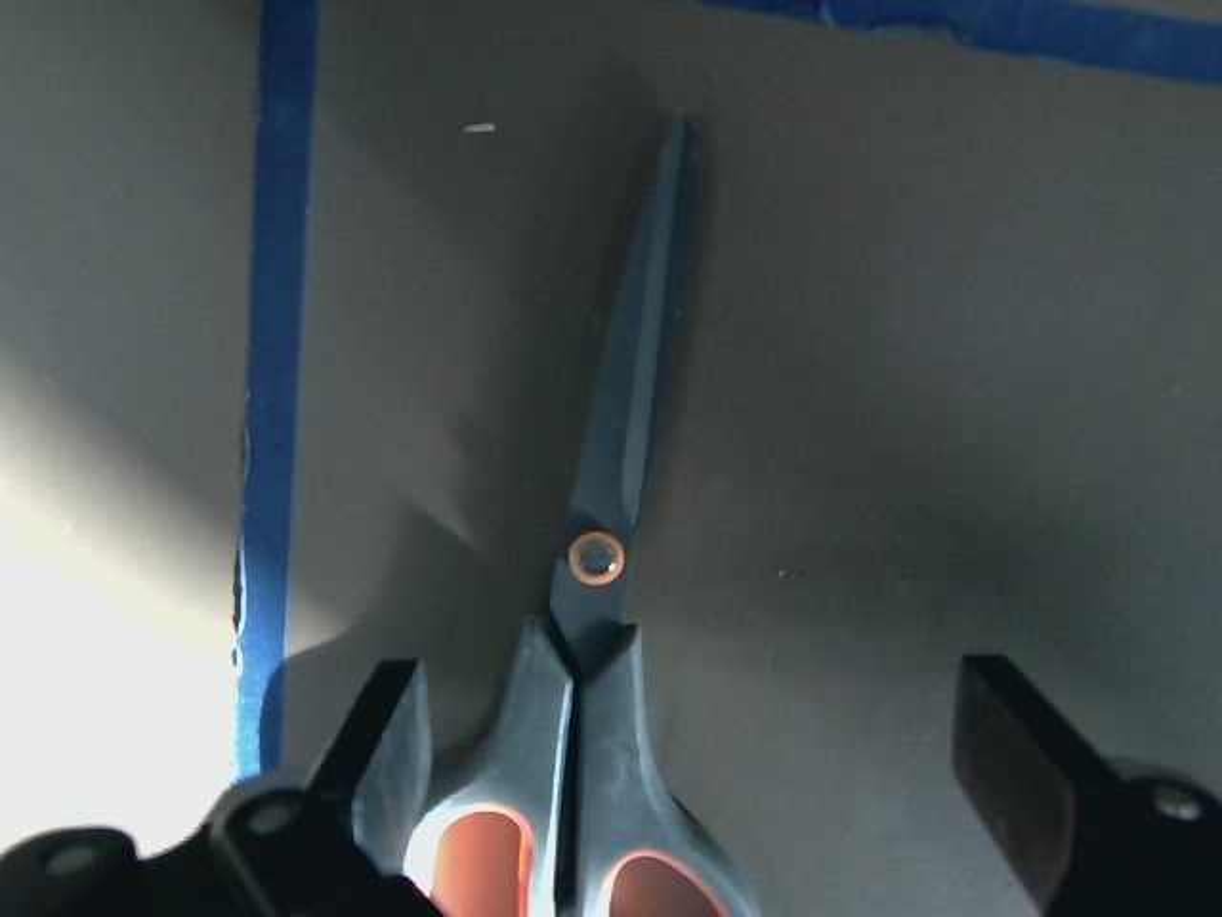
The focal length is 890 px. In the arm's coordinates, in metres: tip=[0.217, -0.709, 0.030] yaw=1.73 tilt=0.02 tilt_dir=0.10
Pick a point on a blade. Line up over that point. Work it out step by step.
Blade: at (604, 505)
Where the gripper would land: (684, 619)
Gap right in the image: about -0.016 m
Gap up in the image: about 0.026 m
Image right, in the arm's axes = (cos(yaw), sin(yaw)) = (cos(1.73), sin(1.73)) = (-0.159, 0.987)
Image up, in the arm's axes = (-sin(yaw), cos(yaw)) = (-0.987, -0.159)
Move = gap right * image right + gap up * image up = -0.016 * (-0.159, 0.987) + 0.026 * (-0.987, -0.159) = (-0.023, -0.020) m
Goal = tip + move = (0.217, -0.709) + (-0.023, -0.020) = (0.194, -0.729) m
Length of the move = sqrt((-0.023)^2 + (-0.020)^2) = 0.030 m
Lined up to begin with (within 0.02 m)? 0.030 >= 0.02, so no
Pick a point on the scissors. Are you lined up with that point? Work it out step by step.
Scissors: at (558, 820)
Where the gripper would land: (684, 619)
Gap right in the image: about -0.026 m
Gap up in the image: about -0.037 m
Image right, in the arm's axes = (cos(yaw), sin(yaw)) = (cos(1.73), sin(1.73)) = (-0.159, 0.987)
Image up, in the arm's axes = (-sin(yaw), cos(yaw)) = (-0.987, -0.159)
Move = gap right * image right + gap up * image up = -0.026 * (-0.159, 0.987) + (-0.037) * (-0.987, -0.159) = (0.041, -0.020) m
Goal = tip + move = (0.217, -0.709) + (0.041, -0.020) = (0.258, -0.729) m
Length of the move = sqrt(0.041^2 + (-0.020)^2) = 0.046 m
Lined up (within 0.02 m)? 0.046 >= 0.02, so no
